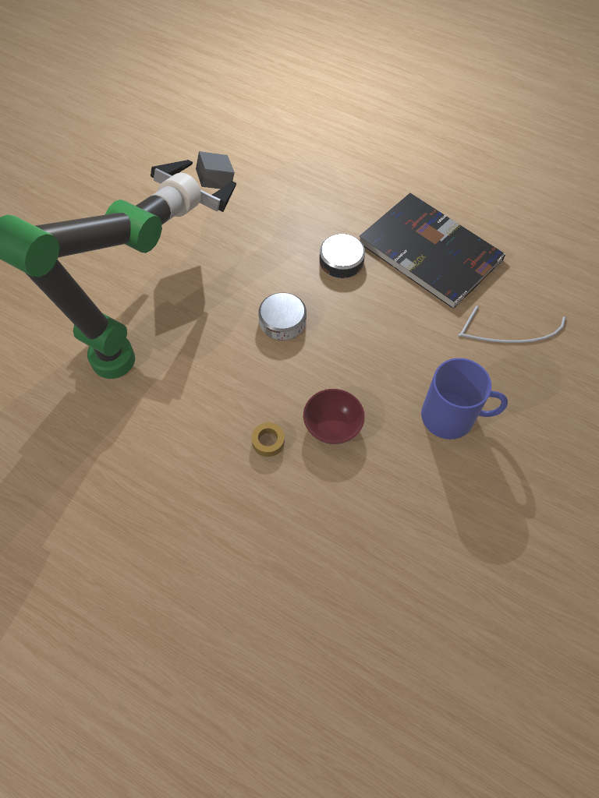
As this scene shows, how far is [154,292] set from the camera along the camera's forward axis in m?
1.225

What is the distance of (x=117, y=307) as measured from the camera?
3.964ft

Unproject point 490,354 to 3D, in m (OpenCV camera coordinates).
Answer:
(0.337, -0.078, 1.164)

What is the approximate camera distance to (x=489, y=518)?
3.353 feet

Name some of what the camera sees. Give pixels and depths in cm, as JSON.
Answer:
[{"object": "block", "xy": [214, 170], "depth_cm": 112.3}, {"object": "book", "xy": [431, 249], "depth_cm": 125.3}]

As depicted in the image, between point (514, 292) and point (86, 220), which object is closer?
point (86, 220)

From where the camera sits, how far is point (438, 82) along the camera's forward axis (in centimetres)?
151.4

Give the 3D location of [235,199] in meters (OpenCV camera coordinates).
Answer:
(-0.130, -0.406, 1.338)

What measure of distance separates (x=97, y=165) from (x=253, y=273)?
439 millimetres

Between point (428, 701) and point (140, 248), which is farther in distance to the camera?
point (140, 248)

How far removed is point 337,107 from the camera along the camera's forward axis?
1.470m

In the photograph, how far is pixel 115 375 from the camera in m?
1.124

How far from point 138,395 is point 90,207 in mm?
454

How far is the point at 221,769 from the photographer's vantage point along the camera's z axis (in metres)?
0.859

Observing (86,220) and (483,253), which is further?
(483,253)

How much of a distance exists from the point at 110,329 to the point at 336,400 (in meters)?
0.383

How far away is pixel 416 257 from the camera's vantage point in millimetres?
1244

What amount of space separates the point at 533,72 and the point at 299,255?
772 millimetres
